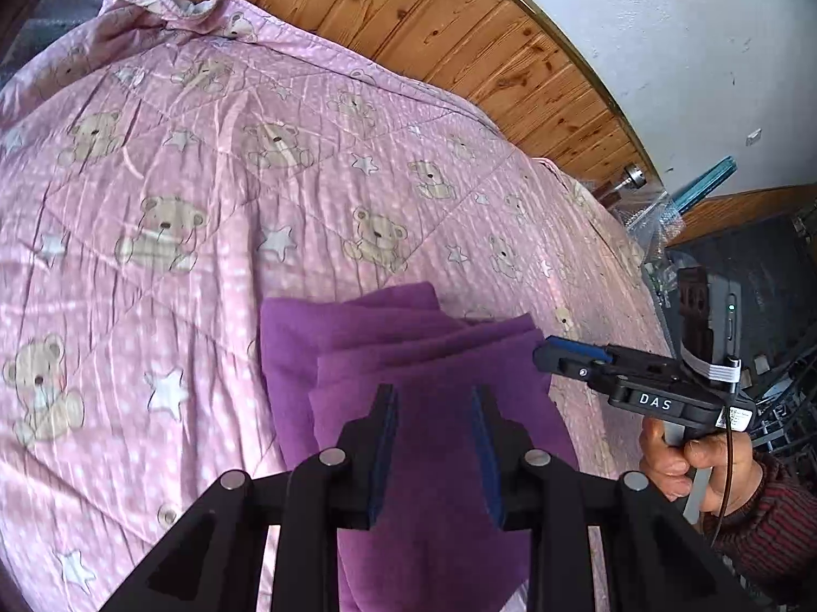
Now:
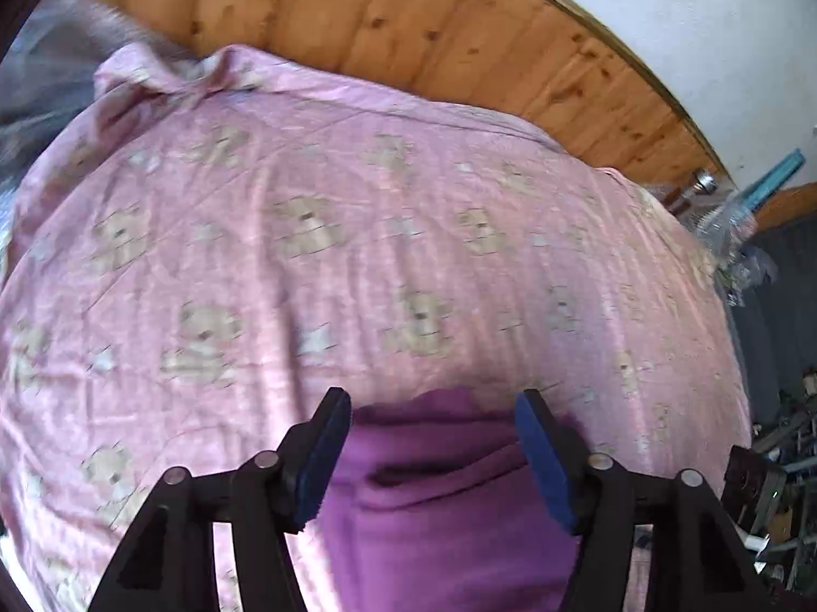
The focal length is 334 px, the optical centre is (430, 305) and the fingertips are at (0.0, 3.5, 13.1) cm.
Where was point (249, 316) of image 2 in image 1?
[213, 210]
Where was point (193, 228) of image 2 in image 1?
[169, 133]
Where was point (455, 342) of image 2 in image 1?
[408, 262]
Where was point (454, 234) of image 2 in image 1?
[407, 177]
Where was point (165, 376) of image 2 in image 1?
[117, 261]
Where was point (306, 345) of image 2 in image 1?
[268, 243]
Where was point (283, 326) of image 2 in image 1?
[247, 221]
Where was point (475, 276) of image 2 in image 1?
[426, 212]
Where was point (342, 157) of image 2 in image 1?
[310, 102]
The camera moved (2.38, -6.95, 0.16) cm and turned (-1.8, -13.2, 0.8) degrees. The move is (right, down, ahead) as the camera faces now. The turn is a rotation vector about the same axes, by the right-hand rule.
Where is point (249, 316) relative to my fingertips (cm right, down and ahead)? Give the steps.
In image 1: (213, 210)
Lens distortion: too large to triangulate
Depth by eye ≈ 19.1 cm
Right of the camera ≈ -11.6 cm
Down from the camera ≈ 0.7 cm
Offset = (right, down, depth) - fingertips = (-11.6, 0.7, 19.1) - (0.0, 3.5, 13.1) = (-11.6, -2.8, 6.0) cm
If I closed now, would that point be between the fingertips? no
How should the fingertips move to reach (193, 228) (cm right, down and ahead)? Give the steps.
In image 1: (169, 133)
Lens distortion: too large to triangulate
Depth by eye ≈ 19.0 cm
Right of the camera ≈ -17.0 cm
Down from the camera ≈ -5.5 cm
Offset = (right, down, depth) - fingertips = (-17.0, -5.5, 19.0) - (0.0, 3.5, 13.1) = (-17.0, -9.0, 5.9) cm
If I closed now, would that point be between the fingertips? no
